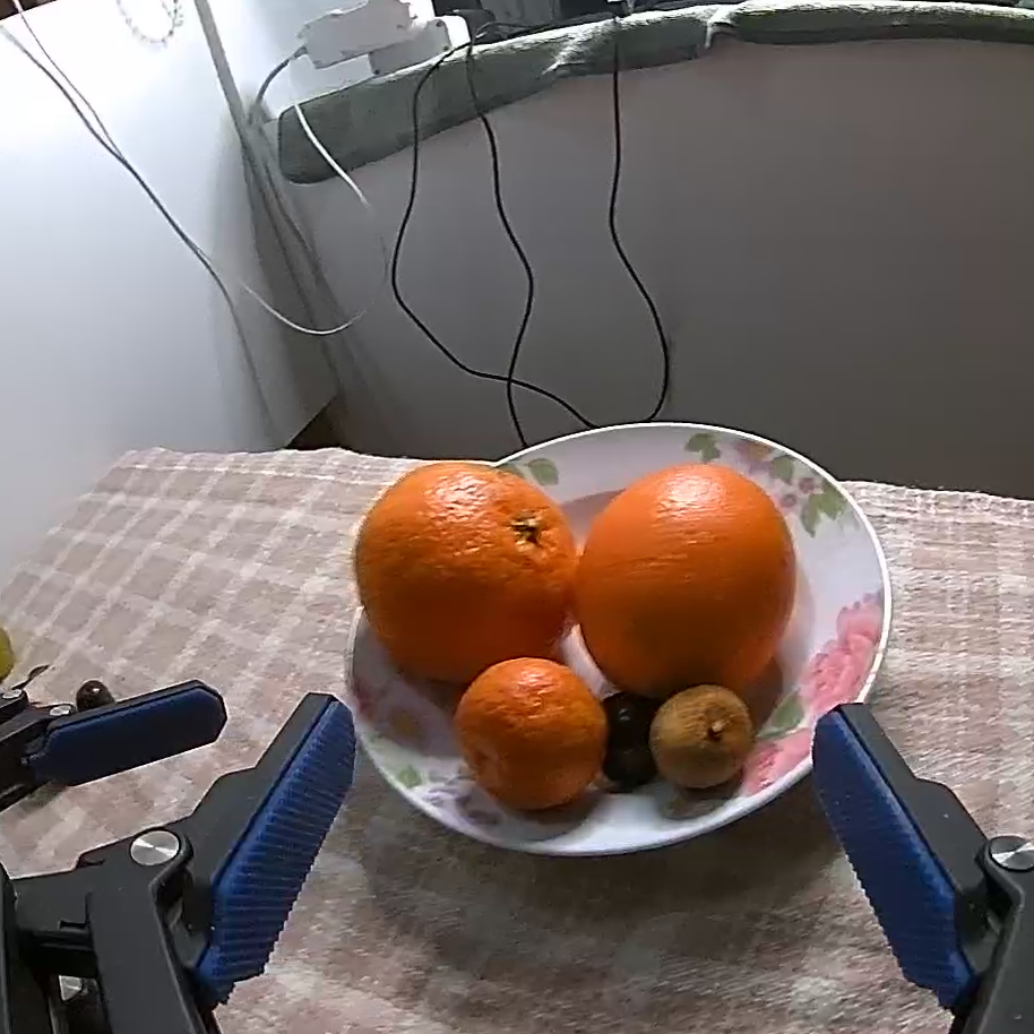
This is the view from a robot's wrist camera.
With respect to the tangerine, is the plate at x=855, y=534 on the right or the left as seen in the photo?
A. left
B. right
B
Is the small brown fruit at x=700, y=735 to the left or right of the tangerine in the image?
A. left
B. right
B
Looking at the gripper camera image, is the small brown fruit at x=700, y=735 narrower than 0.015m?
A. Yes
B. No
B
